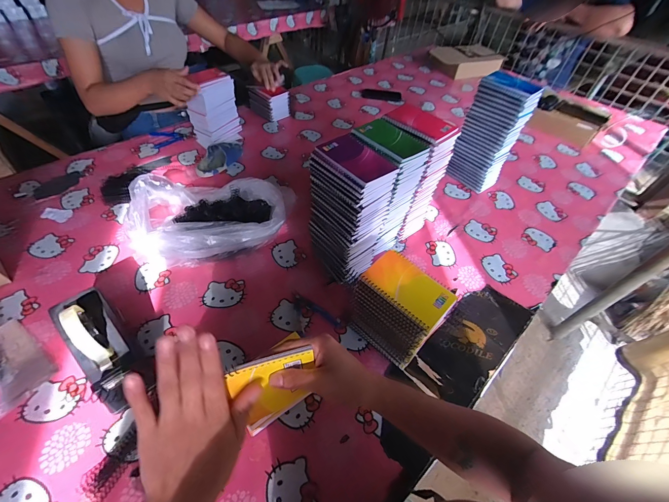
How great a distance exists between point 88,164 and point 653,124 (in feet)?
7.752

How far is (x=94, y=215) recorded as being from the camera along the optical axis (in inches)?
31.33

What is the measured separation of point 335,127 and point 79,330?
39.51 inches

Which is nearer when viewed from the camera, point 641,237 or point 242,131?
point 242,131

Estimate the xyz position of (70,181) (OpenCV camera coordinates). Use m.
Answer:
(-0.773, -0.204, 0.880)

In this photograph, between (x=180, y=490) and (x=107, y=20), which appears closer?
(x=180, y=490)

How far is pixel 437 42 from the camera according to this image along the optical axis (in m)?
1.923

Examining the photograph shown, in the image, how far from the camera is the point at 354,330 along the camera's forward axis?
2.031 ft

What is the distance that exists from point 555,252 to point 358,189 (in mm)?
674

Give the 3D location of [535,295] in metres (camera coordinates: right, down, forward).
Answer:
(0.479, 0.105, 0.715)

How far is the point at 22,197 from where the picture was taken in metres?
0.827

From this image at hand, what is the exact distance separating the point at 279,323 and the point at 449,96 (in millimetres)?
1375

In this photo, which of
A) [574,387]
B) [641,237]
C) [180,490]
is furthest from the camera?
[641,237]

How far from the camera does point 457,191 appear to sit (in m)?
0.940

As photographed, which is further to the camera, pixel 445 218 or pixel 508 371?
pixel 508 371

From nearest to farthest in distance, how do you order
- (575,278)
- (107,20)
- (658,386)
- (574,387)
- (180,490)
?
(180,490), (107,20), (658,386), (574,387), (575,278)

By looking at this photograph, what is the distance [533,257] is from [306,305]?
621 mm

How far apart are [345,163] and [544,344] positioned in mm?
1779

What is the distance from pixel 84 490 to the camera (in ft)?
1.435

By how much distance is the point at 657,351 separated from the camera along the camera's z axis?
143.4cm

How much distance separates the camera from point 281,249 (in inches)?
29.52

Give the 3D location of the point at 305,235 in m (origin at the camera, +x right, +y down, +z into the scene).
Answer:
(-0.076, -0.040, 0.783)

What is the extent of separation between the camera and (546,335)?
1.710 metres
